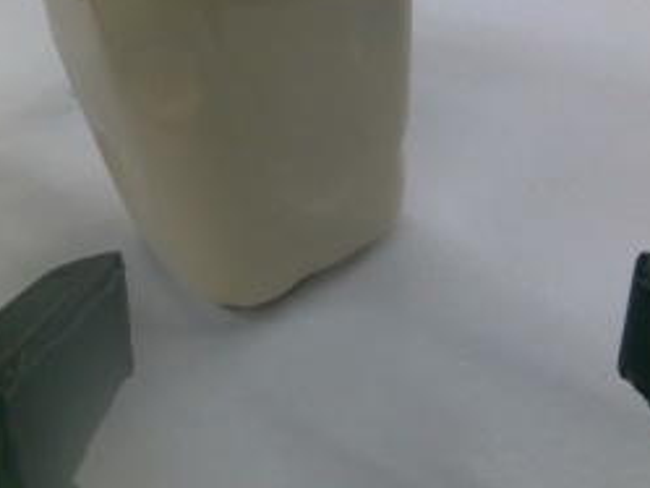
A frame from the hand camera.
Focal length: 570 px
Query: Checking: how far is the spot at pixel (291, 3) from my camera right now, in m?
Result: Depth: 0.118 m.
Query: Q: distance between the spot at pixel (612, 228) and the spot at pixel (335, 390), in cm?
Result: Estimated: 11.1 cm.
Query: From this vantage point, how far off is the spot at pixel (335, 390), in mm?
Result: I'd say 154 mm.
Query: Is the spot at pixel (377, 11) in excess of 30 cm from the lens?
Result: no
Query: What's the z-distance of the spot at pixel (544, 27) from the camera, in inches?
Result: The spot at pixel (544, 27) sits about 12.1 in away.
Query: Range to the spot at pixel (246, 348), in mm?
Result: About 166 mm from the camera.
